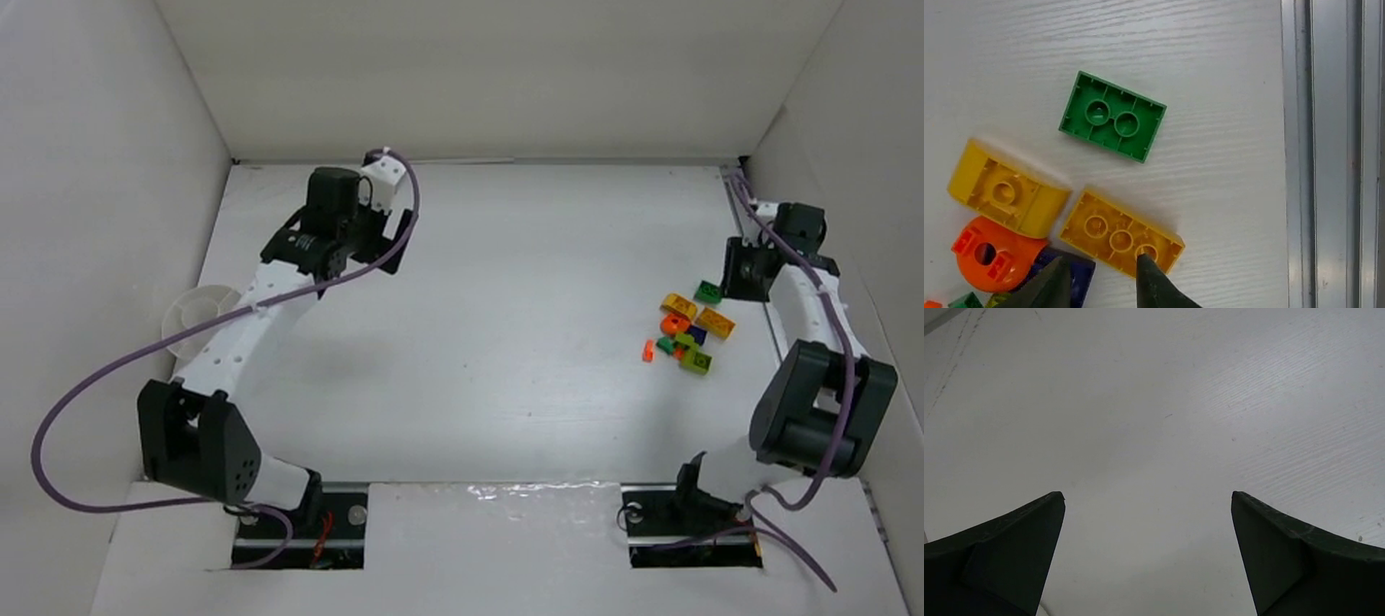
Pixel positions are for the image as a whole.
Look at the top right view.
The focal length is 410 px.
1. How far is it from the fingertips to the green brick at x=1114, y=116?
3.6 inches
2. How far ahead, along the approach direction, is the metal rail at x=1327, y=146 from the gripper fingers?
4.2 inches
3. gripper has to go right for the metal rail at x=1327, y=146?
yes
